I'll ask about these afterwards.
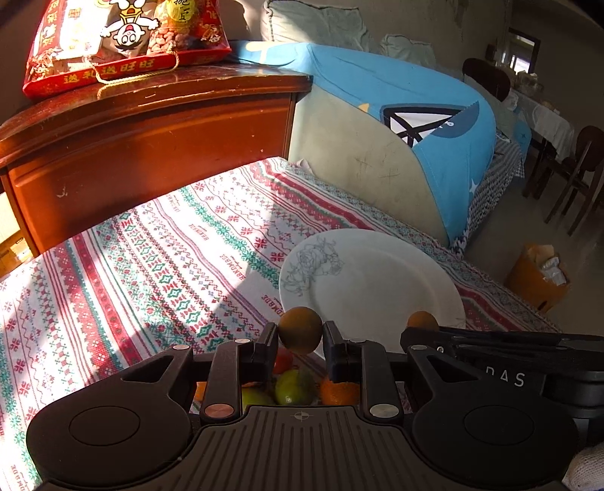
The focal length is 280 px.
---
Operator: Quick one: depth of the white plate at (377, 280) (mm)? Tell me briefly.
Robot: The camera is 303 mm from the white plate at (377, 280).
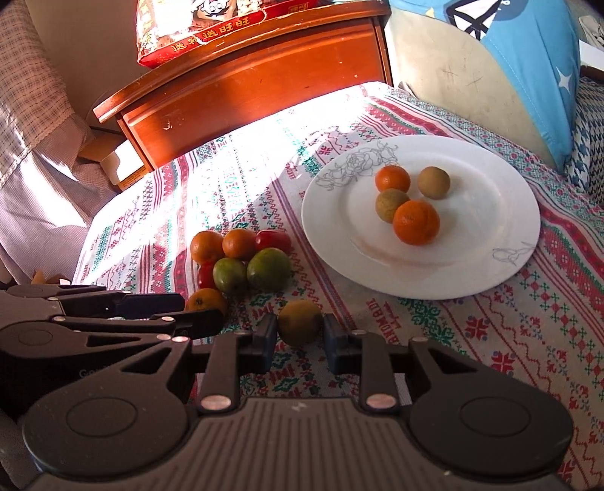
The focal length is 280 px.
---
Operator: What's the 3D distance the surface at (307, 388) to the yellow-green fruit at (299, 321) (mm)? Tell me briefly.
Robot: Best guess: 44 mm.
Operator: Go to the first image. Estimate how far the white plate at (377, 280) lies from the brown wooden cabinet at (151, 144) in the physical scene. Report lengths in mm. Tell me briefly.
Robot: About 317 mm apart.
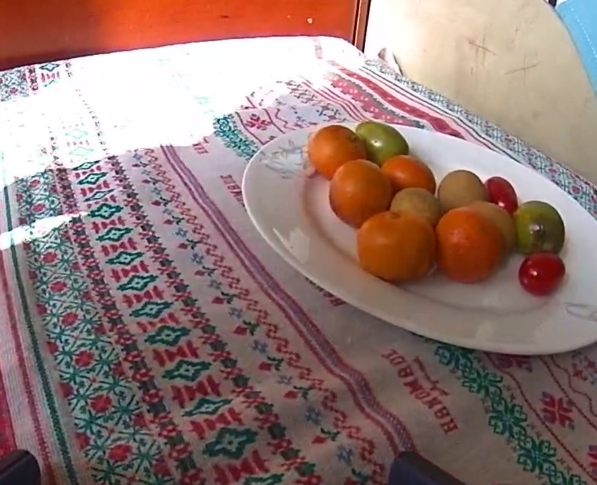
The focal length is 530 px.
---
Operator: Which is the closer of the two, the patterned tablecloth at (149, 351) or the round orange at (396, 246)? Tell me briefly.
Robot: I'd say the patterned tablecloth.
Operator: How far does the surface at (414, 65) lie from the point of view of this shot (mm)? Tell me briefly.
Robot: I'd say 483 mm.
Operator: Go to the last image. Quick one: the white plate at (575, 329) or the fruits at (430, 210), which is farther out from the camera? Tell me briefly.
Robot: I think the fruits.
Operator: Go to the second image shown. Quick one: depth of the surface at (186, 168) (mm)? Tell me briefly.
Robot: The depth is 389 mm.
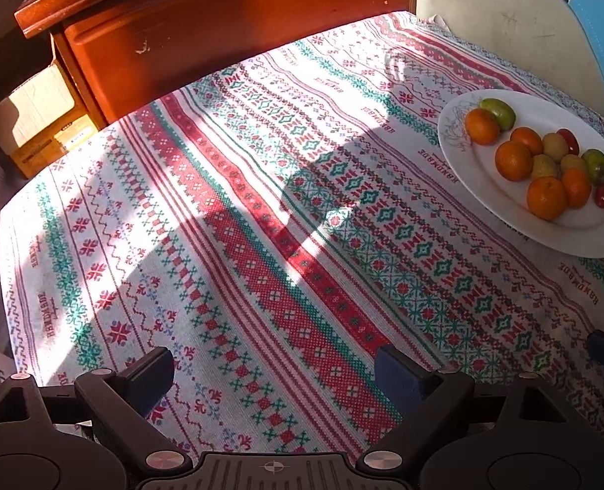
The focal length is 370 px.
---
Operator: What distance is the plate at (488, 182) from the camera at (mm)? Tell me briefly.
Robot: Looks like 250 mm.
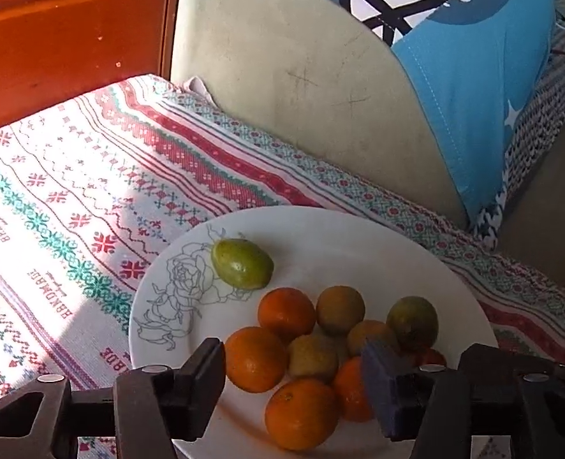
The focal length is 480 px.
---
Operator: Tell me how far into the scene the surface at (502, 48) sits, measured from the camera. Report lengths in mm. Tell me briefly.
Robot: The camera is 271 mm from the surface at (502, 48).
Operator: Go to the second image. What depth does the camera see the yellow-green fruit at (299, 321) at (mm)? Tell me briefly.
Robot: I'd say 138 mm.
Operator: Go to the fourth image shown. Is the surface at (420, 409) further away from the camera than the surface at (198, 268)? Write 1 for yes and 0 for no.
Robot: 0
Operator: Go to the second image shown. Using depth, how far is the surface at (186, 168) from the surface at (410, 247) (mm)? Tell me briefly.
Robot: Best guess: 343 mm.
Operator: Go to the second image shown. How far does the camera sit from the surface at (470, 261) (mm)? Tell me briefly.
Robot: It's roughly 160 mm from the lens.
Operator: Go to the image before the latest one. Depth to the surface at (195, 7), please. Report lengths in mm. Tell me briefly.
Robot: 296 mm.
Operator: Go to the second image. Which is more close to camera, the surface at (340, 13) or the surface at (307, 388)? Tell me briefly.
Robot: That would be the surface at (307, 388).
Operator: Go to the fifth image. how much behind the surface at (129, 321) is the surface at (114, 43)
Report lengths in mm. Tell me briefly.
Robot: 152 mm more distance.
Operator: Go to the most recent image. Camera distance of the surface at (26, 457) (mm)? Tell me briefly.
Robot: 62 mm, roughly.
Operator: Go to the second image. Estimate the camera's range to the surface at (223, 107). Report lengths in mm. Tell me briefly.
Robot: Looks like 379 mm.
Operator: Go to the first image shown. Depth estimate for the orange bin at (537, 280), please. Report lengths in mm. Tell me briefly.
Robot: Around 540 mm.
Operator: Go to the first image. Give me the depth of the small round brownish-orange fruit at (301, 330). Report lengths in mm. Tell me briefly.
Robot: It's 143 mm away.
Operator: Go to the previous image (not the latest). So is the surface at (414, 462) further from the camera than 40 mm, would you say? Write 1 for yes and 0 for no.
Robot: 1
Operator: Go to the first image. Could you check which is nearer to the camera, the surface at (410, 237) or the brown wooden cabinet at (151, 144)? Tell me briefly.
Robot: The nearer one is the brown wooden cabinet at (151, 144).
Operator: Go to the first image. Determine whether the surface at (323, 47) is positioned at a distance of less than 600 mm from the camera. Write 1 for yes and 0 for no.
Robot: 1
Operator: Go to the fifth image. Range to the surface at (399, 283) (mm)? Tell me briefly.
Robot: It's roughly 290 mm from the lens.
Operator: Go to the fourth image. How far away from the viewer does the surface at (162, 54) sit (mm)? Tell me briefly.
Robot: Roughly 313 mm.
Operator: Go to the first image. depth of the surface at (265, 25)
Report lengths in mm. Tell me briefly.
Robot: 487 mm, roughly.
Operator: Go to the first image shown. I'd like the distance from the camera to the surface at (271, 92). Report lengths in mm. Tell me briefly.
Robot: 358 mm, roughly.
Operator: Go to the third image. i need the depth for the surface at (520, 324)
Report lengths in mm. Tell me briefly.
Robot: I'd estimate 202 mm.
